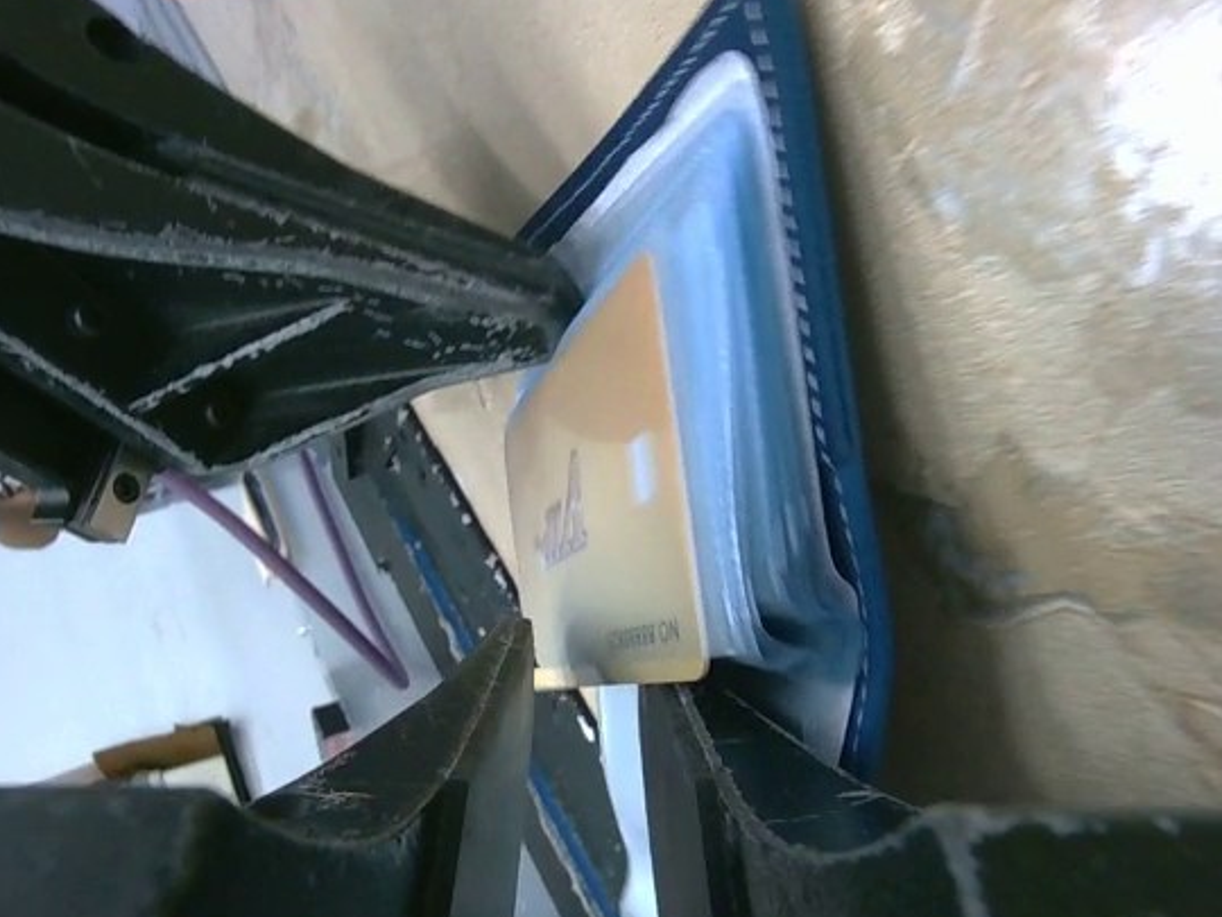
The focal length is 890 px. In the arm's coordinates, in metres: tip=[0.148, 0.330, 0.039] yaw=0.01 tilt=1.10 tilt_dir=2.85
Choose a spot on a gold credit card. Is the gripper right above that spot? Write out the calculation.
Gold credit card: at (594, 438)
Where the gripper would land: (579, 637)
Error right in the image ≈ -0.003 m
Error up in the image ≈ 0.035 m
Image right, in the arm's axes = (cos(yaw), sin(yaw)) = (cos(0.01), sin(0.01)) = (1.000, 0.010)
Image up, in the arm's axes = (-sin(yaw), cos(yaw)) = (-0.010, 1.000)
Move = error right × image right + error up × image up = -0.003 × (1.000, 0.010) + 0.035 × (-0.010, 1.000) = (-0.003, 0.035) m
New position = tip + move = (0.148, 0.330) + (-0.003, 0.035) = (0.145, 0.365) m
Distance to move = √((-0.003)² + 0.035²) = 0.035 m
Lined up (within 0.02 m)? 0.035 ≥ 0.02, so no
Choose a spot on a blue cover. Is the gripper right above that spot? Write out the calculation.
Blue cover: at (754, 16)
Where the gripper would land: (579, 637)
Error right in the image ≈ 0.006 m
Error up in the image ≈ 0.090 m
Image right, in the arm's axes = (cos(yaw), sin(yaw)) = (cos(0.01), sin(0.01)) = (1.000, 0.010)
Image up, in the arm's axes = (-sin(yaw), cos(yaw)) = (-0.010, 1.000)
Move = error right × image right + error up × image up = 0.006 × (1.000, 0.010) + 0.090 × (-0.010, 1.000) = (0.005, 0.090) m
New position = tip + move = (0.148, 0.330) + (0.005, 0.090) = (0.153, 0.420) m
Distance to move = √(0.005² + 0.090²) = 0.090 m
Lined up (within 0.02 m)? 0.090 ≥ 0.02, so no
